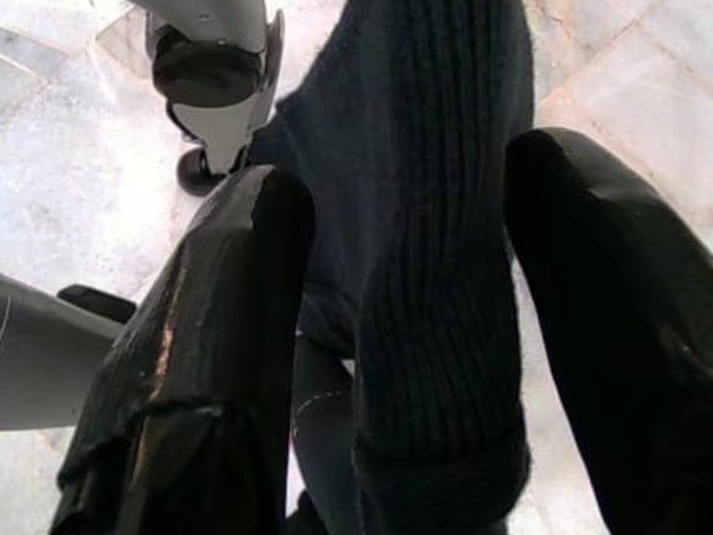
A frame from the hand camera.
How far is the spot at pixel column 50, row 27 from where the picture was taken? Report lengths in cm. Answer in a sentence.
Seen from the camera, the spot at pixel column 50, row 27 lies at a depth of 84.0 cm.

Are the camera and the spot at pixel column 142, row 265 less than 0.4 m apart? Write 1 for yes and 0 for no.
0

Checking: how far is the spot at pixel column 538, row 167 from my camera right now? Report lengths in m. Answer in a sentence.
The camera is separated from the spot at pixel column 538, row 167 by 0.088 m.

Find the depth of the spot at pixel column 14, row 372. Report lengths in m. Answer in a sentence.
The spot at pixel column 14, row 372 appears at a camera distance of 0.311 m.

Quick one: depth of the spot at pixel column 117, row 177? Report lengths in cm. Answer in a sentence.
Looking through the camera, the spot at pixel column 117, row 177 is about 81.6 cm away.

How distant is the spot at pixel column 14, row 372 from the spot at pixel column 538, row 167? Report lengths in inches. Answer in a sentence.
Measured point to point, the spot at pixel column 538, row 167 and the spot at pixel column 14, row 372 are 11.6 in apart.

